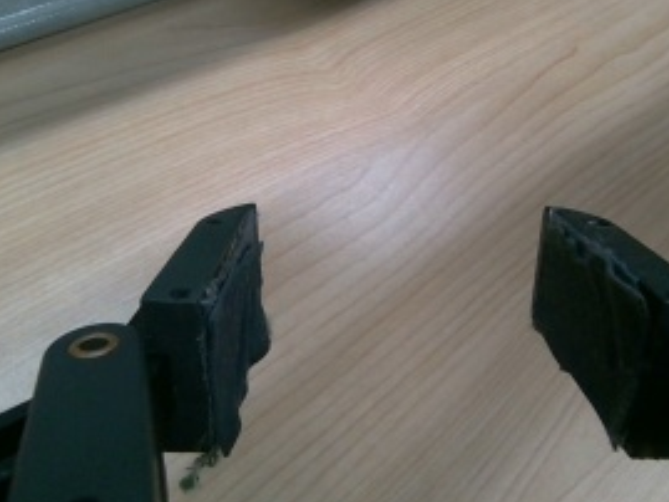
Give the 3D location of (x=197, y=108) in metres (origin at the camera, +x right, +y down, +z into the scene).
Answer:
(-0.053, -0.055, 0.208)

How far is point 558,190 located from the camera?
24.0 cm

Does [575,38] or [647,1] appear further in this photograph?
[647,1]

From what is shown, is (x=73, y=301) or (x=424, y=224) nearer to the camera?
(x=73, y=301)

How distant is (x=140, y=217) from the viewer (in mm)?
184

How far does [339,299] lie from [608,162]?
0.16 metres

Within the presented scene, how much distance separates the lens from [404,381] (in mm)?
184

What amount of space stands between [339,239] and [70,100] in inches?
4.32

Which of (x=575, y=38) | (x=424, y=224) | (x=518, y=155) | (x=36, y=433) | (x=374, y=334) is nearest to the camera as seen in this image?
(x=36, y=433)

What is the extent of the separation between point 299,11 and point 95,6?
0.09 m

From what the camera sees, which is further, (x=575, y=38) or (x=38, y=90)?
(x=575, y=38)

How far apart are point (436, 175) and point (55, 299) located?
0.15 metres

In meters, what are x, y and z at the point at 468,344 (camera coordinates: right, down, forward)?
(0.049, 0.034, 0.196)

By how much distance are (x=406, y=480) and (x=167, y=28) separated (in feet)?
0.64

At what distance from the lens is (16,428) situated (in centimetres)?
6.7

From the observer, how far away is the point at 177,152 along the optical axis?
19.8 cm

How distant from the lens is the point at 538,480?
182 millimetres

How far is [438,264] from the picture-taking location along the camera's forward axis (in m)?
0.21

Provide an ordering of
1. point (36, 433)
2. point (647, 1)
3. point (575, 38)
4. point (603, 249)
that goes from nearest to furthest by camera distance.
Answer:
point (36, 433) → point (603, 249) → point (575, 38) → point (647, 1)

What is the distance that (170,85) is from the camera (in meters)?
0.21

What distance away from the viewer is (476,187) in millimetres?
228

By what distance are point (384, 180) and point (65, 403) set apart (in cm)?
17.0

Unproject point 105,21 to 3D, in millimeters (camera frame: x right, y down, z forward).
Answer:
(-91, -92, 214)
